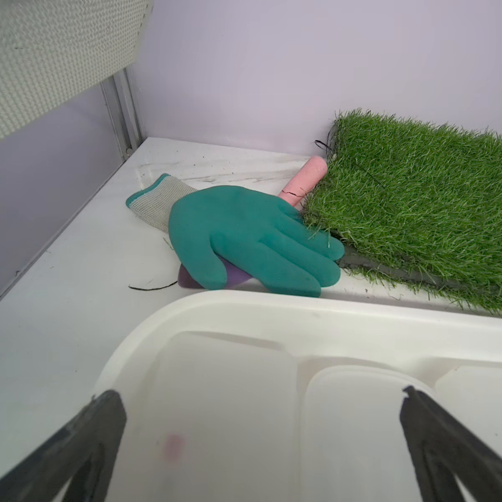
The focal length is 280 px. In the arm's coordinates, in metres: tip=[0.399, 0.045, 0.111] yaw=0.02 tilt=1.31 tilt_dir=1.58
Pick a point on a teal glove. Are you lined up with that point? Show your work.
Teal glove: pixel (239, 224)
Going straight down, the gripper lands at: (262, 449)
Gap right in the image ≈ -0.025 m
Gap up in the image ≈ 0.173 m
Image right, in the arm's axes = (cos(yaw), sin(yaw)) = (cos(0.02), sin(0.02)) = (1.000, 0.020)
Image up, in the arm's axes = (-sin(yaw), cos(yaw)) = (-0.020, 1.000)
Move = gap right × image right + gap up × image up = -0.025 × (1.000, 0.020) + 0.173 × (-0.020, 1.000) = (-0.028, 0.172) m
Target = tip + move = (0.399, 0.045) + (-0.028, 0.172) = (0.371, 0.217) m
Distance to move = √((-0.028)² + 0.172²) = 0.174 m
Lined up (within 0.02 m)? 0.174 ≥ 0.02, so no
